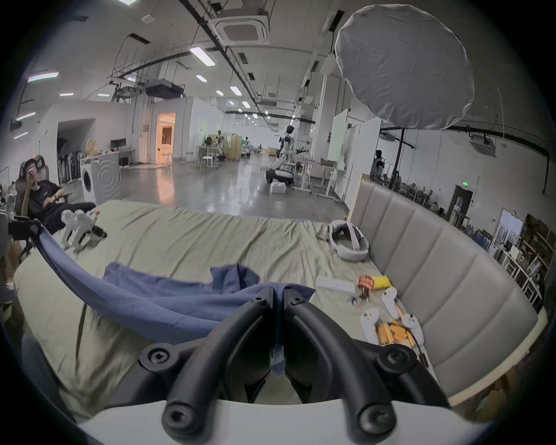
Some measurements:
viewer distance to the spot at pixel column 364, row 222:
841 millimeters
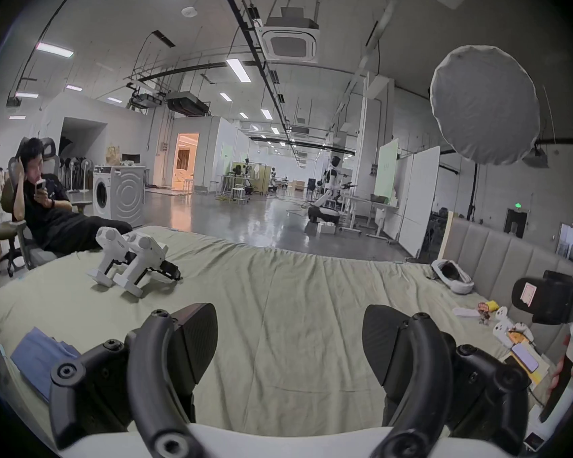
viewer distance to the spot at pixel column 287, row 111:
6721 millimeters
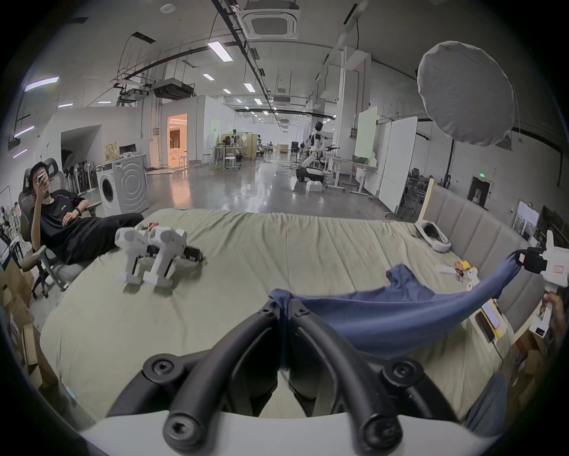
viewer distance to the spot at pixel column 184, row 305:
393 millimeters
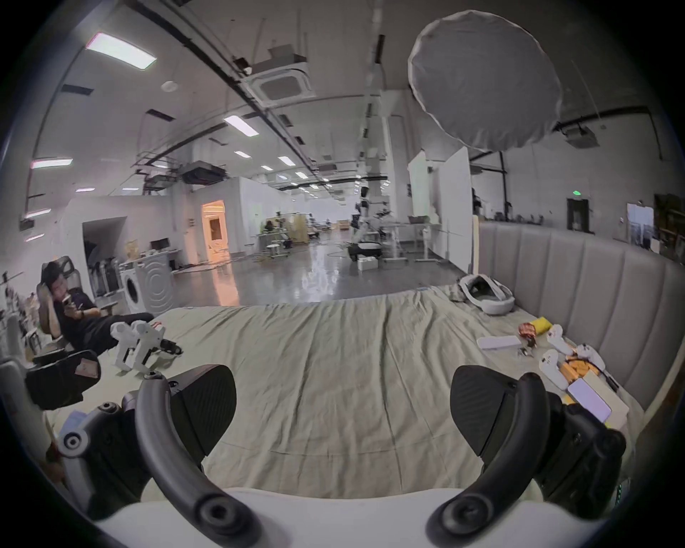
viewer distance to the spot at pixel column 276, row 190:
6942 millimeters
